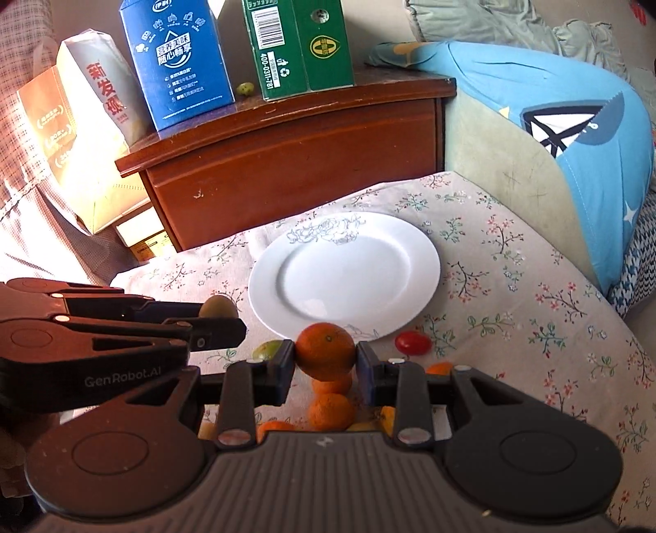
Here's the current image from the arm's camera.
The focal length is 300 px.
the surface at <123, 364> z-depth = 8.4 cm
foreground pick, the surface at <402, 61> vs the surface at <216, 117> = The surface at <216, 117>
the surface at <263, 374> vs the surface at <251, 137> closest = The surface at <263, 374>
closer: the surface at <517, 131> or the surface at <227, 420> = The surface at <227, 420>
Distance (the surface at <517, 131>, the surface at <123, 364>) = 41.0 cm
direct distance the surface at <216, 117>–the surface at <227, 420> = 37.8 cm
